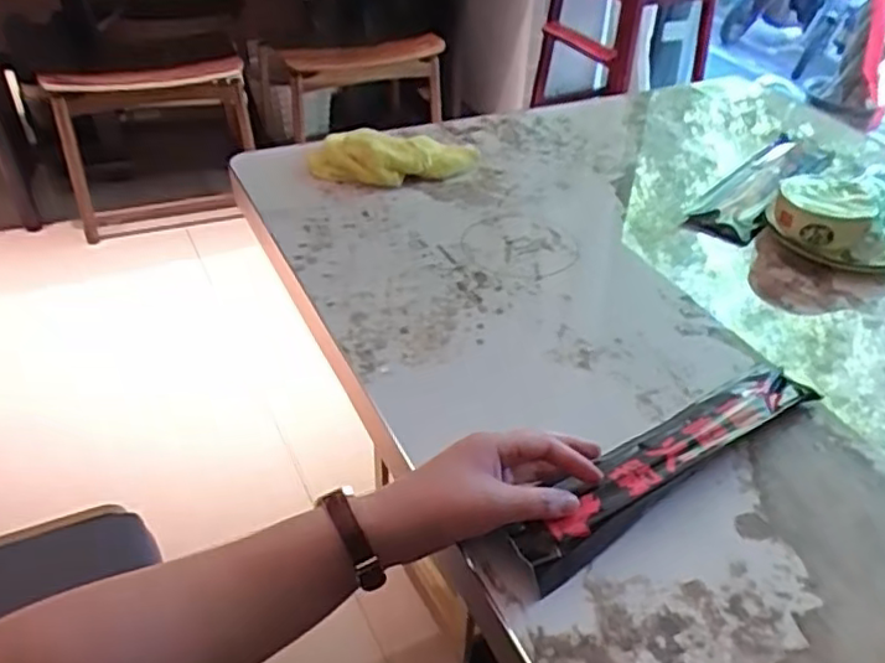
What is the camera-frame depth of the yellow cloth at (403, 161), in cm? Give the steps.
Opposite edges: (309, 152), (472, 168)
Actual span across the view ≈ 18.5 cm
Apparent span = √((472 − 309)² + (168 − 152)²) = 164 px
Focal length ≈ 750 px
Depth = focal length × actual span / apparent span = 750 × 18.5 / 164 = 84.6 cm
